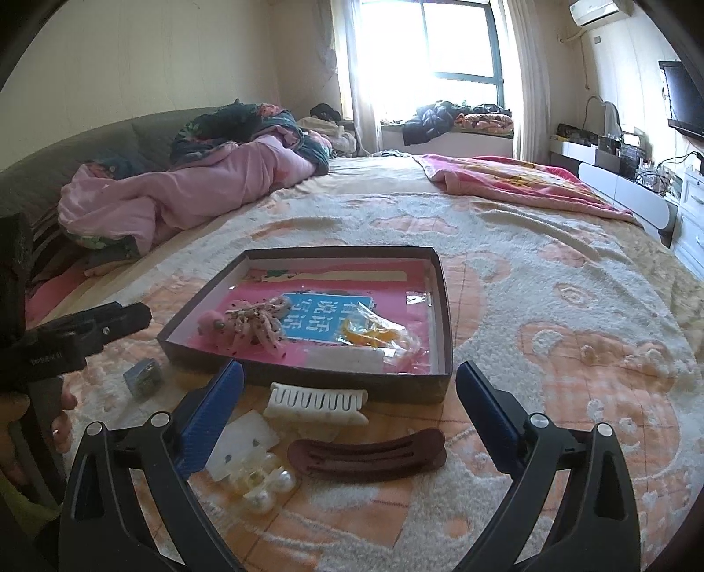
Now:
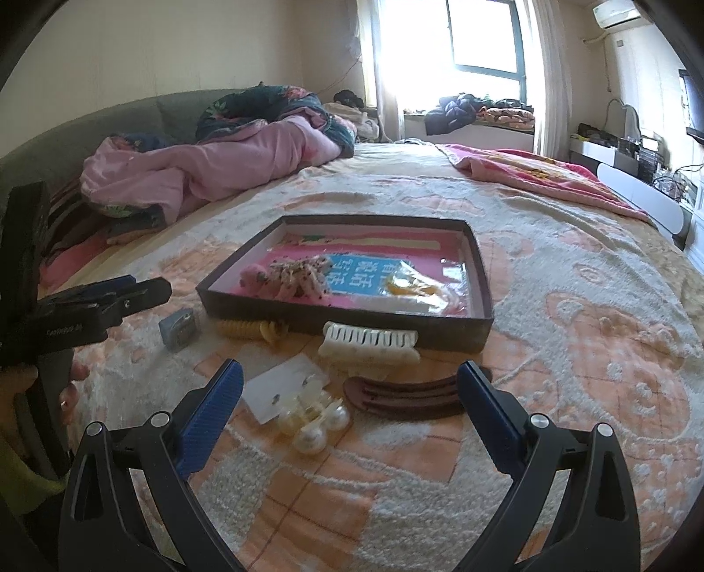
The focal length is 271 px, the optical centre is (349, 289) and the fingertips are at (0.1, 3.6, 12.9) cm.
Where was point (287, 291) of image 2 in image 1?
[242, 341]
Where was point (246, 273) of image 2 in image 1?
[203, 320]
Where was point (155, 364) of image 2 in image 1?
[124, 414]
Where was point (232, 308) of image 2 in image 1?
[191, 358]
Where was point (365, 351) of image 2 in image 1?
[309, 415]
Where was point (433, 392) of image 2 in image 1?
[384, 454]
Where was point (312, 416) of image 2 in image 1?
[256, 481]
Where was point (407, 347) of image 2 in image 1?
[353, 411]
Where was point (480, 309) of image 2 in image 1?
[441, 355]
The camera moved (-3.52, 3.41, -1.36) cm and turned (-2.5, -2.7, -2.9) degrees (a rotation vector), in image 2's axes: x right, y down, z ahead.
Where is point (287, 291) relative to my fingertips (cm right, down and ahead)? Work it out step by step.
Same point in image 1: (242, 341)
Lens distortion: too large to triangulate
Depth ~ 27.7 cm
Right of the camera = (x - centre x) * depth / focal length = (287 - 349) * 27.7 / 271 = -6.3 cm
Down from the camera = (y - centre y) * depth / focal length = (291 - 289) * 27.7 / 271 = 0.2 cm
From the fingertips = (right, down, depth) - fingertips = (-6.3, 0.2, 27.7) - (0.1, 3.6, 12.9) = (-6.4, -3.4, 14.8) cm
If I closed now, would that point be between the fingertips? no
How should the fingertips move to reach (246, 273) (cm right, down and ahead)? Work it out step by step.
Same point in image 1: (203, 320)
Lens distortion: too large to triangulate
Depth ~ 29.4 cm
Right of the camera ~ -11.7 cm
Down from the camera ~ -1.9 cm
From the fingertips = (right, down, depth) - fingertips = (-11.7, -1.9, 29.4) - (0.1, 3.6, 12.9) = (-11.8, -5.5, 16.5) cm
If I closed now, would that point be between the fingertips? no
